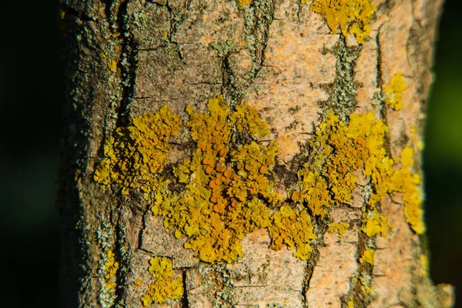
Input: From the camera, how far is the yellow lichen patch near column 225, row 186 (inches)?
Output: approximately 8.1 inches
